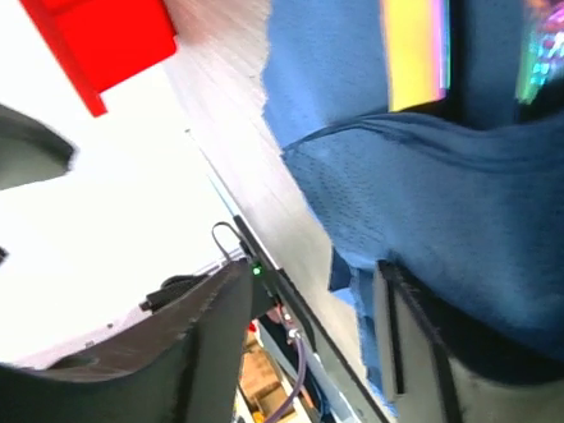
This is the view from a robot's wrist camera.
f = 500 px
the point at column 325, row 73 depth (from camera) (millimetres): 123
viewer distance to the point at column 111, row 269 (millimetres): 877
the point at column 122, row 297 distance from lens (millimetres): 924
the point at column 111, row 269 to the point at column 101, row 166 straight line (millimetres): 205
farther target (the point at column 113, row 24, the point at column 457, row 23): point at column 113, row 24
